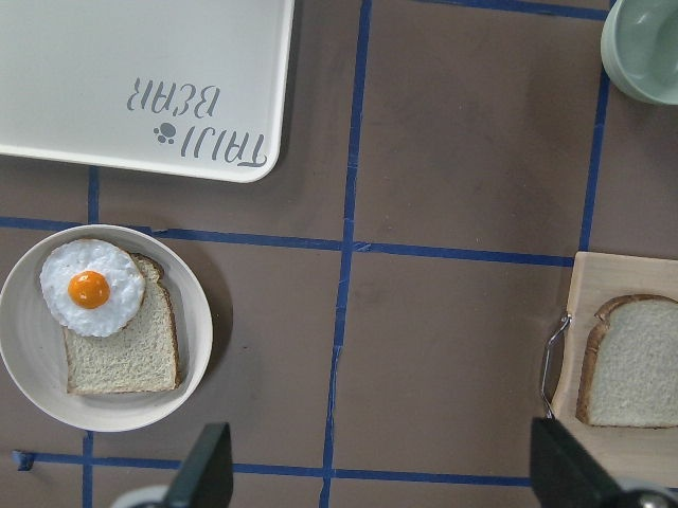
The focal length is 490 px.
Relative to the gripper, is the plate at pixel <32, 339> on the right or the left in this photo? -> left
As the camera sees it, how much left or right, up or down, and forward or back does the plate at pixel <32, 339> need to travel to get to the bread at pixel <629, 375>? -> right by 23.0 in / down by 1.5 in / forward by 0.6 in
